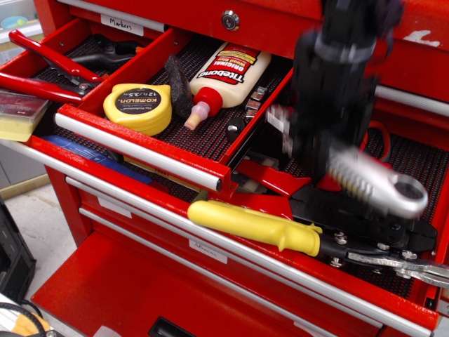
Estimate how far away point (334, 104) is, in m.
0.31
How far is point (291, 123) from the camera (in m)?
0.30
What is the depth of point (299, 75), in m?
0.32
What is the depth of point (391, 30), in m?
0.28
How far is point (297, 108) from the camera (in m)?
0.32
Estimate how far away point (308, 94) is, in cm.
32.4
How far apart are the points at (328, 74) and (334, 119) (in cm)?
4.7
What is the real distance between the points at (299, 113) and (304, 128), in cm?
1.5
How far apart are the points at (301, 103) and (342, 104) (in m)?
0.03
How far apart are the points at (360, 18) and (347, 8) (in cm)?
1.0
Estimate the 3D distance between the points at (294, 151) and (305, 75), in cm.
5.7
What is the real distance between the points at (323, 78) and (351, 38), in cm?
3.8
